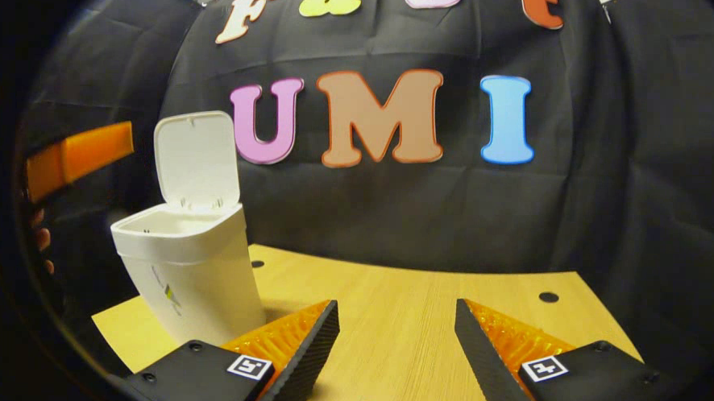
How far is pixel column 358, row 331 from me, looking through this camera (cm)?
42.2 cm
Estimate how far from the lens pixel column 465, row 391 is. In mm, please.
247 mm
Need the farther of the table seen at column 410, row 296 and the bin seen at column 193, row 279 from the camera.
the table
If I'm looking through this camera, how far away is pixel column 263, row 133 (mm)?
790 mm
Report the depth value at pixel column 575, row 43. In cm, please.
45.7 cm
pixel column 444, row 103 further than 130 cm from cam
no
